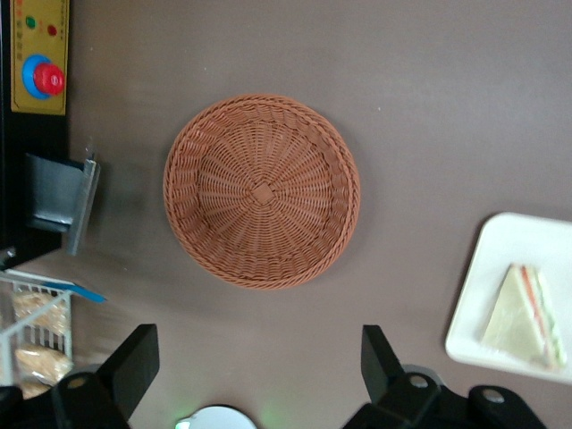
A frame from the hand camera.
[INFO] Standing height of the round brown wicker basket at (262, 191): 5.9 centimetres
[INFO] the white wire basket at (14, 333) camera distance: 69.1 centimetres
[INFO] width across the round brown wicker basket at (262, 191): 28.9 centimetres
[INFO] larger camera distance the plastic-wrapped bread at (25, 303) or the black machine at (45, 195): the plastic-wrapped bread
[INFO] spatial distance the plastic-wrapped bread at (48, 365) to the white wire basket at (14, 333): 9.6 centimetres
